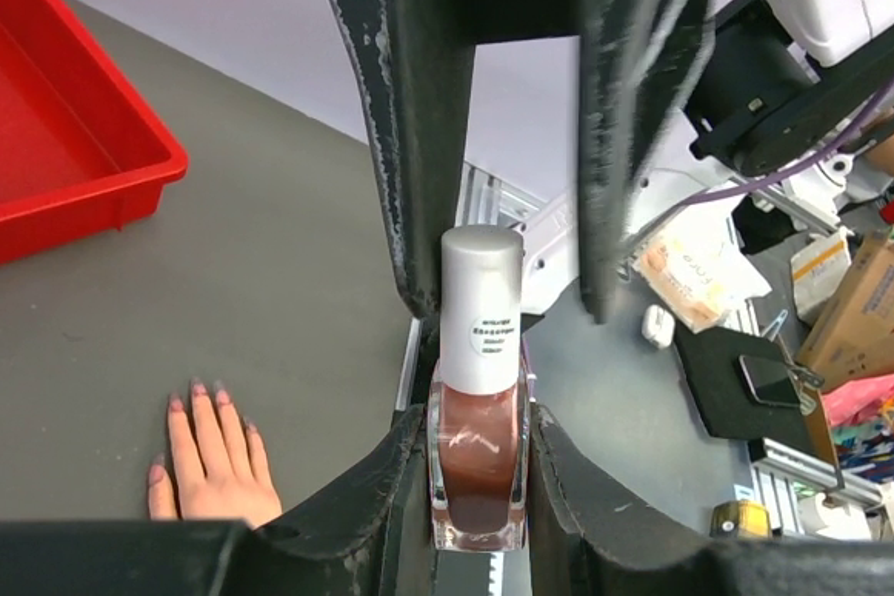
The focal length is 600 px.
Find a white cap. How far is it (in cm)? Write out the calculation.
Location: (479, 254)
Edge pixels: (478, 395), (482, 225)
Span in pixels = √((482 − 478)² + (395 − 225)²) = 170 px
Real span ≈ 3.2 cm
Depth = focal length × real span ÷ span in pixels = 600 × 3.2 ÷ 170 = 11.3 cm
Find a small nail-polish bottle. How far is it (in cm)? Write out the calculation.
Location: (479, 395)
Edge pixels: (478, 225), (478, 550)
Span in pixels = 550 − 225 = 325 px
Real span ≈ 6.6 cm
Depth = focal length × real span ÷ span in pixels = 600 × 6.6 ÷ 325 = 12.2 cm
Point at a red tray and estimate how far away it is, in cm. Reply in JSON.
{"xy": [76, 159], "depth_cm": 53.0}
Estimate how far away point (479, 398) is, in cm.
11.7
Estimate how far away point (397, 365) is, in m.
0.60
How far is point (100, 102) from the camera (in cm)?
52.2
